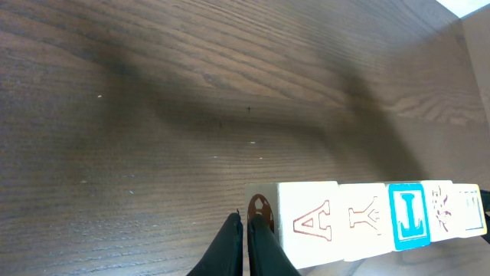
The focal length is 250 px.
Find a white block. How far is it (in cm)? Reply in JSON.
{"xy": [473, 222], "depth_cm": 15.3}
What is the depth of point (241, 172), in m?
0.239
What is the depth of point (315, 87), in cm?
32.5
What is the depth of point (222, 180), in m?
0.227
